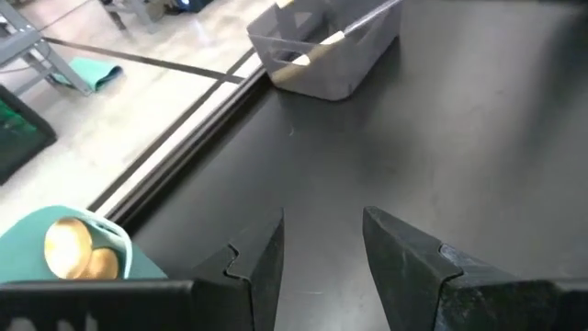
(1) Is the direct distance between the teal bin seen at <23, 266> and the gripper's fingertips over 130 mm? Return JSON.
Solution: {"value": true}
(2) Would the gold spoon seen at <68, 238> require a move to the left to line up with the stationary gripper? Return JSON.
Solution: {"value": false}
